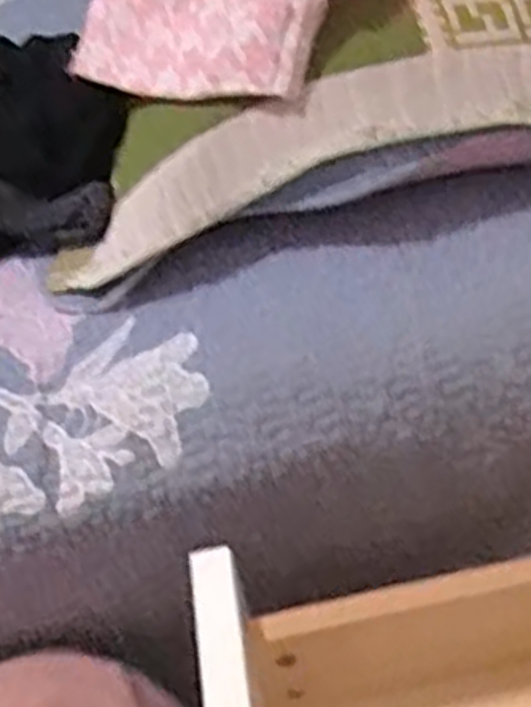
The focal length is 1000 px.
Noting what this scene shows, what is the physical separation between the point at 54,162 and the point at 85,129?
0.083 ft

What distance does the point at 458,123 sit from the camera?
1.585ft

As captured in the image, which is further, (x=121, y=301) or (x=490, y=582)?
(x=121, y=301)

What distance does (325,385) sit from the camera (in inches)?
18.71

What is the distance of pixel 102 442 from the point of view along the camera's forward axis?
48.4cm

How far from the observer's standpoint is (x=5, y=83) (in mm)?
588

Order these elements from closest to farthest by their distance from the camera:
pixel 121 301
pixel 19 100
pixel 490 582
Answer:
1. pixel 490 582
2. pixel 121 301
3. pixel 19 100

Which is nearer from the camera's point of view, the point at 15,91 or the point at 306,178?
the point at 306,178

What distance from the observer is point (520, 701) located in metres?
0.486

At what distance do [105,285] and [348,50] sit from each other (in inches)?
6.80

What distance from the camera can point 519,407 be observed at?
47.6 centimetres

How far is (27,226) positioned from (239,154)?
0.134m

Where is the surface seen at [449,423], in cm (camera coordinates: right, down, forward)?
(8.9, 3.4, 47.8)

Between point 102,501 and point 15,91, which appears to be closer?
point 102,501

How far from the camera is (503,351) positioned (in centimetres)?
46.9

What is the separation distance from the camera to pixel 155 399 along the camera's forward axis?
1.590 feet

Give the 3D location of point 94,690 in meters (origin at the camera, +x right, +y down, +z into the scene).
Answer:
(-0.082, 0.163, 0.498)

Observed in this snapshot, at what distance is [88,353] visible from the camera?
0.507 metres

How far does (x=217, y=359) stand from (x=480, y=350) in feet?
0.419

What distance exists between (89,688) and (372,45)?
34.6cm

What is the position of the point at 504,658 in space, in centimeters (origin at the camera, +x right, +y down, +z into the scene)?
(11.8, 15.1, 49.2)

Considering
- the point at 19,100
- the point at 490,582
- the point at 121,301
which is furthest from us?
the point at 19,100

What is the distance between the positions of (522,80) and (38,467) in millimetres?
302
